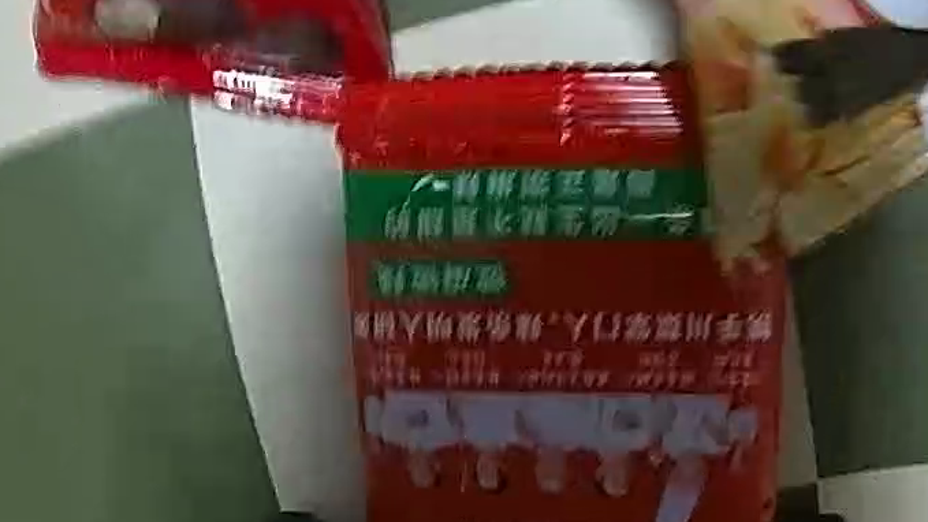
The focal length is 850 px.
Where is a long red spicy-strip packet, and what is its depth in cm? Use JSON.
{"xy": [566, 377], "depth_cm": 10.6}
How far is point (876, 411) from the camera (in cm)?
11.1
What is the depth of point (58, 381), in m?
0.121
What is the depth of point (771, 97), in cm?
8.9
